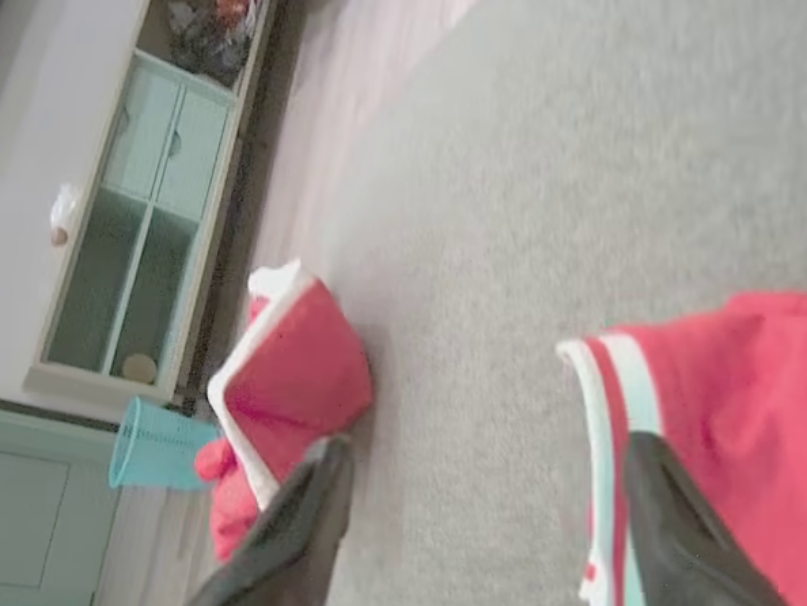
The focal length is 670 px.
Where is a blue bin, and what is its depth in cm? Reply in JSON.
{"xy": [163, 439], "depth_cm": 187.6}
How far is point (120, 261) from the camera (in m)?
2.11
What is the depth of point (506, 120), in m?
0.30
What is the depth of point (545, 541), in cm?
22.3
